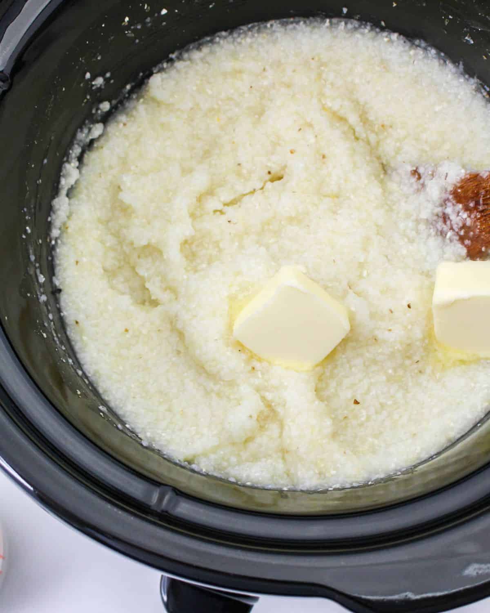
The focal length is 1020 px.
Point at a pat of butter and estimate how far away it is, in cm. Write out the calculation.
Location: (291, 321)
Edge pixels: (235, 322), (348, 320)
Apparent size = √((348 − 235)² + (322 − 320)²) = 113 px
Physical size ≈ 4.3 cm
Depth = focal length × physical size / apparent size = 1020 × 4.3 / 113 = 38.8 cm
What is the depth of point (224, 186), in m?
0.421
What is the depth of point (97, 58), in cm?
41.8
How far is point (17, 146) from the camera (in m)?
0.390
